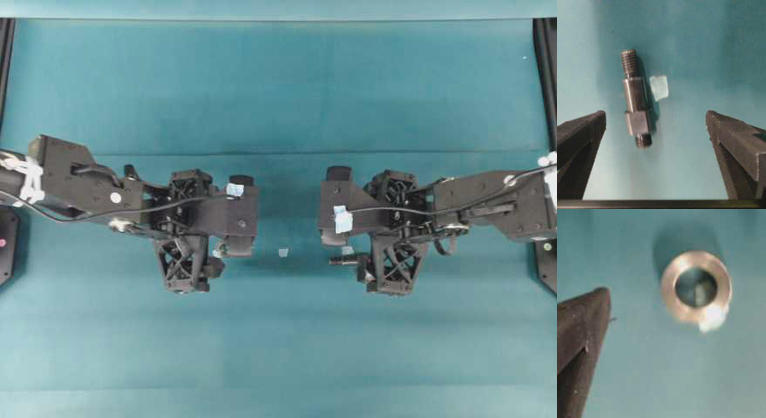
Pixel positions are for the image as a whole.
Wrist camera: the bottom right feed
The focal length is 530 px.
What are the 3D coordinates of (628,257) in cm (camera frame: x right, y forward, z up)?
(-1.2, 19.0, 2.0)

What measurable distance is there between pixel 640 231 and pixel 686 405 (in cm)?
6.7

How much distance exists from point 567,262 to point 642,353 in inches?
1.68

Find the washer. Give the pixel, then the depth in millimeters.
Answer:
[696,286], 188 millimeters

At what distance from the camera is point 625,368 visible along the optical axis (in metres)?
0.200

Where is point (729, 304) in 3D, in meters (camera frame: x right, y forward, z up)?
(0.025, 0.191, 0.003)

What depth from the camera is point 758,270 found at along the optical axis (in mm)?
187

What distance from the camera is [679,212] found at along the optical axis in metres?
0.185

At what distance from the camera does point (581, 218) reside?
0.619 feet

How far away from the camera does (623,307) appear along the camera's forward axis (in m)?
0.195

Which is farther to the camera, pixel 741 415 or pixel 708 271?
pixel 741 415

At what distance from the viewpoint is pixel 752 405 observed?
199mm

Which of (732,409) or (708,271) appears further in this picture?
(732,409)

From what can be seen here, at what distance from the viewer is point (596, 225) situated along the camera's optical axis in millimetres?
189

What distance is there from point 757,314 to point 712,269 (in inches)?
1.08

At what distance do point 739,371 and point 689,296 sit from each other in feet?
0.113

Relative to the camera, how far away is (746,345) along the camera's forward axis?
194 millimetres
